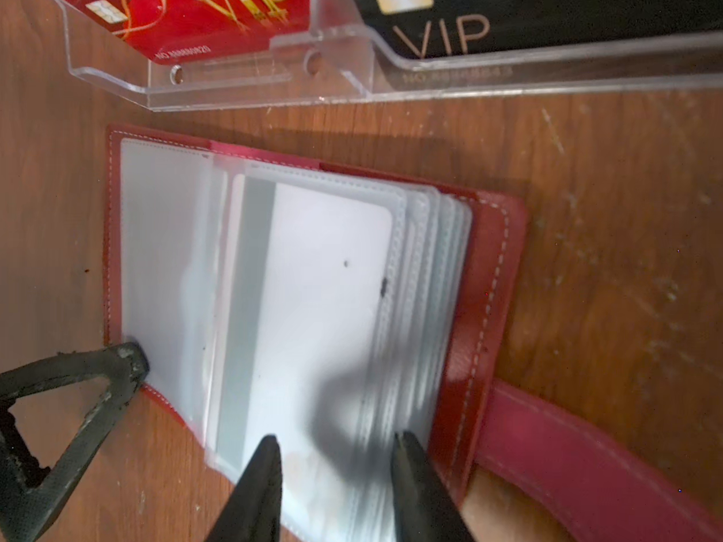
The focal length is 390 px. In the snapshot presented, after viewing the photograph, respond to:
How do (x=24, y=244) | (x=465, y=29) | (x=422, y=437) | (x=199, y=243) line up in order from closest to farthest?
(x=465, y=29) → (x=422, y=437) → (x=199, y=243) → (x=24, y=244)

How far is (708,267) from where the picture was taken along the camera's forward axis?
0.08 metres

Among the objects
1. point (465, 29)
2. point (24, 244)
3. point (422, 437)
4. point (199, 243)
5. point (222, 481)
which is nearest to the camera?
point (465, 29)

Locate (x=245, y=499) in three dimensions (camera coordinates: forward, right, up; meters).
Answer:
(0.074, -0.022, -0.039)

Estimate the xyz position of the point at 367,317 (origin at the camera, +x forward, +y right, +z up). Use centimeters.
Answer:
(9.4, 0.1, -1.0)

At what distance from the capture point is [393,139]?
0.11 meters

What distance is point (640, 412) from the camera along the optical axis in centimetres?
9.0

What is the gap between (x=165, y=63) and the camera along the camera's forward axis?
13.8 centimetres

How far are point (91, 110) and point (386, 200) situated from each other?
0.539 feet

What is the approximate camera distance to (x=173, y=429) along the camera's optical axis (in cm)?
16.5

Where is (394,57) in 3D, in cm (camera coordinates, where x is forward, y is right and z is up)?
(8.6, 0.7, 4.6)

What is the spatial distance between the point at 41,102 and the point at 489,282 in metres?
0.24

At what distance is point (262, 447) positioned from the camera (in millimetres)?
88

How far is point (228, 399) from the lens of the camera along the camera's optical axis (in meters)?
0.12

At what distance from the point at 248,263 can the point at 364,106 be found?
0.179 ft

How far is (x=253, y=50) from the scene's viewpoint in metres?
0.12

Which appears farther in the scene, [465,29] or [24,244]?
[24,244]

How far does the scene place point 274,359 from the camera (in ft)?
0.37

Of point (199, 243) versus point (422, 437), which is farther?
point (199, 243)

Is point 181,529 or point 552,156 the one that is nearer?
point 552,156

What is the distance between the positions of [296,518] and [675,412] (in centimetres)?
9.4

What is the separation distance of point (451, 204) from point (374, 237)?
0.02 m

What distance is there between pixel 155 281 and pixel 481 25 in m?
0.14
